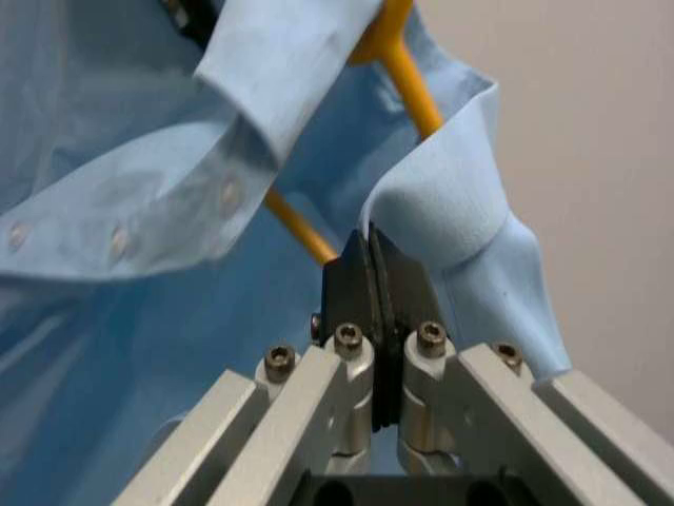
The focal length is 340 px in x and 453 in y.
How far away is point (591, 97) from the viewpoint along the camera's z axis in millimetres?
530

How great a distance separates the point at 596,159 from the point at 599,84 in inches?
3.39

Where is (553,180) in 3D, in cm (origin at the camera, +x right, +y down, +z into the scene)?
(36.0, -8.9, 55.5)

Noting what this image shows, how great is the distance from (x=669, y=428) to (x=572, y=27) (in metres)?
0.49

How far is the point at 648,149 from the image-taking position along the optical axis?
512mm

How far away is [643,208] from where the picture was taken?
0.52 metres

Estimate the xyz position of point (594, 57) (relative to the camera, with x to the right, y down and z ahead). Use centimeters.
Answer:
(40.6, -22.8, 52.5)

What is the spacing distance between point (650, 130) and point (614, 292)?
19.1cm

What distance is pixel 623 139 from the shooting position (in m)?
0.52

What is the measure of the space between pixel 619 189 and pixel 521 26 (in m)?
0.25

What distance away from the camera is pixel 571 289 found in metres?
0.56

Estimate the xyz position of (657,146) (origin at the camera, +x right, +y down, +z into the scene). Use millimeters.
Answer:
(489, -121, 509)

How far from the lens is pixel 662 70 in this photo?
1.643ft

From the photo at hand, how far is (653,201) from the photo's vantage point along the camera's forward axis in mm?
515

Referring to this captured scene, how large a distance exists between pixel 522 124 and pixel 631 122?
15.0cm

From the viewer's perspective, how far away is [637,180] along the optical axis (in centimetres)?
52.0

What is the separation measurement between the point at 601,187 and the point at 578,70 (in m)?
0.14

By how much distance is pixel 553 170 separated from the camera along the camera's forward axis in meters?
0.55
